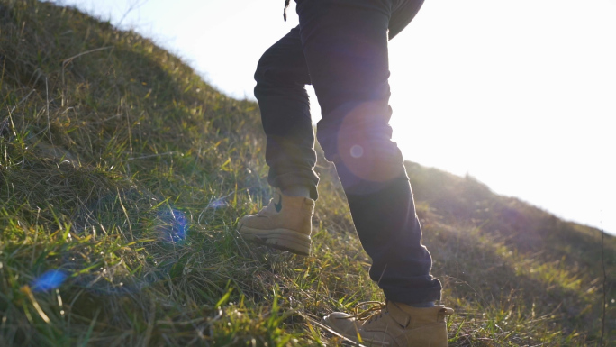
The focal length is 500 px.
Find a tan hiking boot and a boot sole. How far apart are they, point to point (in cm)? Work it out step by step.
Tan hiking boot: pixel (281, 223), depth ≈ 183.1 cm
Boot sole: pixel (279, 239), depth ≈ 181.0 cm
Gap across the image ≈ 5.3 cm
Depth gap = 183.1 − 181.0 = 2.1 cm
Total distance = √(gap across the image² + depth gap²) = √(5.3² + 2.1²) = 5.7 cm
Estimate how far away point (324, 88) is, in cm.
146.1
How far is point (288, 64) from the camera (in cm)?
180.4
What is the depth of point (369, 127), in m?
1.420
